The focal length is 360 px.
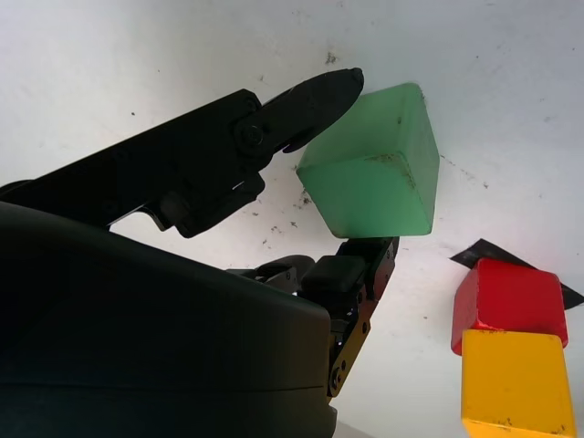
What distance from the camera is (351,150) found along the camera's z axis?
0.466ft

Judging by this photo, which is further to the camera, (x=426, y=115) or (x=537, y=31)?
(x=426, y=115)

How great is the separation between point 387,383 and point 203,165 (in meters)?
0.47

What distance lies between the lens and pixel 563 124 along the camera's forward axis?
15.1cm

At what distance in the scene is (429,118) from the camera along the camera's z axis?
17.0 centimetres

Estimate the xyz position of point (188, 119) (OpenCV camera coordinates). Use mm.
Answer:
(-26, -23, 83)

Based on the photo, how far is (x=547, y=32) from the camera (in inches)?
5.06

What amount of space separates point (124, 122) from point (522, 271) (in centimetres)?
27.5

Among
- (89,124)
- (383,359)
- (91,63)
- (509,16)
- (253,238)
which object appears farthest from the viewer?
(383,359)

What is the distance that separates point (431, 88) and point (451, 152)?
0.121ft

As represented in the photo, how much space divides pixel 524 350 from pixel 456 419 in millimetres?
368

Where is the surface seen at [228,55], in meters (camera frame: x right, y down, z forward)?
(-0.036, -0.083, 0.179)

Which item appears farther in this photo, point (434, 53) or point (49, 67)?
point (49, 67)

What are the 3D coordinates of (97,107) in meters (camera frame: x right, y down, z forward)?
(-0.136, -0.076, 0.238)

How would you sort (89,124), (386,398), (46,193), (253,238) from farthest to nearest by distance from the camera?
(386,398) > (253,238) > (89,124) > (46,193)

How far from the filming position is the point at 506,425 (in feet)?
0.55

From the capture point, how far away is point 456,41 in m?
0.14

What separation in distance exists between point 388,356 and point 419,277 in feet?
0.56

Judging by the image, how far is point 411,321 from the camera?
32.6 cm

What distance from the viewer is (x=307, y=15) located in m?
0.15

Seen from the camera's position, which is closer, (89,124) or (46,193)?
(46,193)

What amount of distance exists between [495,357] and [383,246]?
9.4cm

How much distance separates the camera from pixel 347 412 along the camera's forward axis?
0.68 metres
